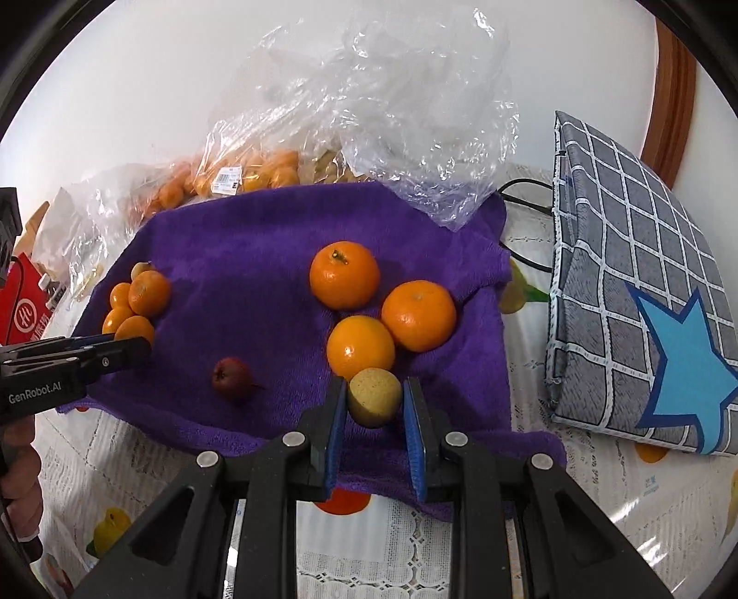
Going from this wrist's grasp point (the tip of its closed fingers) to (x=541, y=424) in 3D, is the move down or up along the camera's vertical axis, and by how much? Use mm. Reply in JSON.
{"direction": "down", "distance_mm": 24}

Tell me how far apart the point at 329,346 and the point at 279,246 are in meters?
0.12

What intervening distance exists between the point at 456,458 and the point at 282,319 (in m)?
0.14

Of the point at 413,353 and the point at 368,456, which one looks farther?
the point at 413,353

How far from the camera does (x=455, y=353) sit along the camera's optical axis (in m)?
0.14

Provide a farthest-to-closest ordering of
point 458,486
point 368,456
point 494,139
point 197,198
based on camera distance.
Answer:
point 197,198
point 494,139
point 368,456
point 458,486

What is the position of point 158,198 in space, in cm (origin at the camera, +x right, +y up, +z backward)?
(-31.3, 16.7, -30.0)

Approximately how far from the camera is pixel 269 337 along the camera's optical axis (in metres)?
0.17

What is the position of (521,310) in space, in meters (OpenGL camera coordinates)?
(0.101, 0.002, -0.176)

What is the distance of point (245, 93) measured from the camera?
0.856ft

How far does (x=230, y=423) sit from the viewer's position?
0.444 ft

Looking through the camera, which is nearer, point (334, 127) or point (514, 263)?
point (514, 263)

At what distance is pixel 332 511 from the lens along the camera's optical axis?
0.11 meters

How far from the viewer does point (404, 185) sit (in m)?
0.20

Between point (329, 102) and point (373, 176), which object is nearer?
point (373, 176)

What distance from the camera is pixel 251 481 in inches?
2.20

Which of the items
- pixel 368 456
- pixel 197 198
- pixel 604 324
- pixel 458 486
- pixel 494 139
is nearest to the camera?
pixel 458 486

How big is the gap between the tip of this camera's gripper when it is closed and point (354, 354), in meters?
0.02

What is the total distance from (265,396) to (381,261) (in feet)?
0.39

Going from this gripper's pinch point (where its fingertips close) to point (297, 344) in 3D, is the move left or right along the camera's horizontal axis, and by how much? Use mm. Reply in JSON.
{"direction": "left", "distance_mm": 46}

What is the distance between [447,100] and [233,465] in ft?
0.83

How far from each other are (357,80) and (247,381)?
0.951ft

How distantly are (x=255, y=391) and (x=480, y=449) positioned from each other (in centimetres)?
12.4

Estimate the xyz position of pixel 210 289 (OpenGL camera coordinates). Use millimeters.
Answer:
(-132, 19, -202)

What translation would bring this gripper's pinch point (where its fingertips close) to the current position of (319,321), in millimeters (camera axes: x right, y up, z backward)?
(-34, 31, -40)

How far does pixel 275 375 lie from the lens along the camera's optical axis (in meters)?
0.15

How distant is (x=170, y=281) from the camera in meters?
0.21
